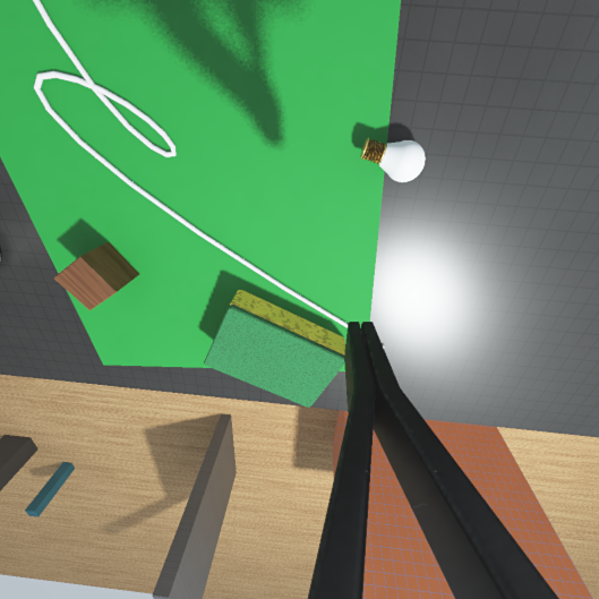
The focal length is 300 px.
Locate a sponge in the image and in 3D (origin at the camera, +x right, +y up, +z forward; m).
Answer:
(275,350), at (-0.018, -0.040, 0.232)

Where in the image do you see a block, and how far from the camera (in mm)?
[96,275], 210 mm

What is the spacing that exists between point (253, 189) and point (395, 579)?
1103 mm

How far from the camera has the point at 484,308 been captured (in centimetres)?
23.1

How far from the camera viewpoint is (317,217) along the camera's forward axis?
0.21 meters

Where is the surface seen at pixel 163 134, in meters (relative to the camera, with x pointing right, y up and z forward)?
(-0.085, 0.103, 0.188)

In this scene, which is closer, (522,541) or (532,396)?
(532,396)

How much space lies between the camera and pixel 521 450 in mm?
1559

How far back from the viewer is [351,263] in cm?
22.2

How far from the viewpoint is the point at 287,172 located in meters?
0.20

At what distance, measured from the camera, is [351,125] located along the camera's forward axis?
179 mm

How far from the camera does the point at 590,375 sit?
0.25 metres

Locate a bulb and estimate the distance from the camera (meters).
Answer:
[395, 157], 0.168 meters

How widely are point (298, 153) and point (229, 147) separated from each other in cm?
4.4

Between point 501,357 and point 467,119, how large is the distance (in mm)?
191

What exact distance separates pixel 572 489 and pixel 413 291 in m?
2.37

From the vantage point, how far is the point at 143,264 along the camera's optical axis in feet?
0.78

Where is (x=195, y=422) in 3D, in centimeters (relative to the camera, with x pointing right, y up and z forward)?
(-58.8, -69.6, 167.8)

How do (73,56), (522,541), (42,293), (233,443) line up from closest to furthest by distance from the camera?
(73,56), (42,293), (522,541), (233,443)

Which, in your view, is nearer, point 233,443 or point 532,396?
point 532,396
